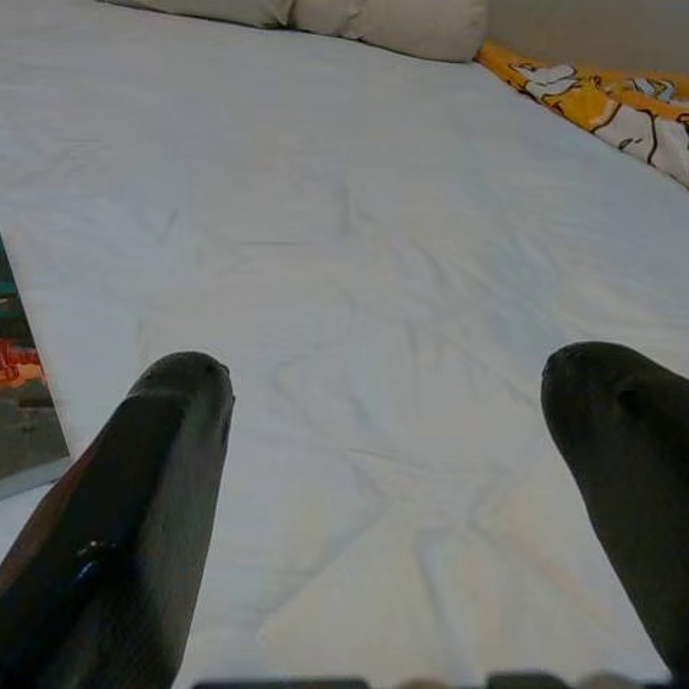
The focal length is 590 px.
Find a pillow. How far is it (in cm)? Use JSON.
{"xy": [437, 29], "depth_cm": 102.5}
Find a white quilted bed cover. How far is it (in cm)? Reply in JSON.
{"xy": [353, 221], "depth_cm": 48.4}
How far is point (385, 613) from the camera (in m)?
0.225
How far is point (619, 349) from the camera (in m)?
0.093
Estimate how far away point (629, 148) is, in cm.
80.3
